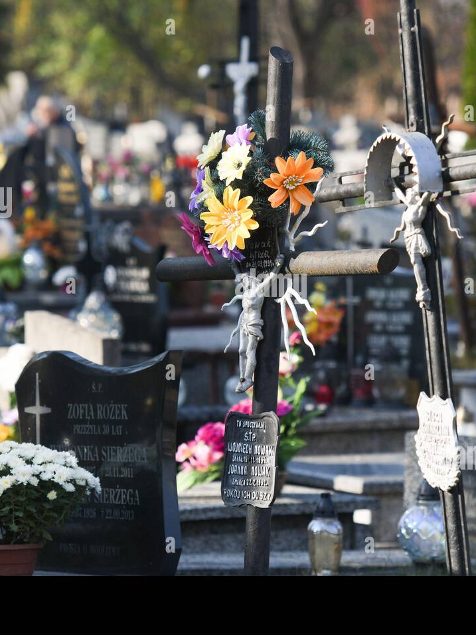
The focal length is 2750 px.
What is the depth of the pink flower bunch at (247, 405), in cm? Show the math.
Edge pixels: (231, 406), (292, 408)
Physical size: about 36.9 cm
Size in pixels = sqrt((292 - 231)^2 + (408 - 406)^2) = 61 px
Depth = focal length * physical size / size in pixels = 2750 * 36.9 / 61 = 1663.5 cm
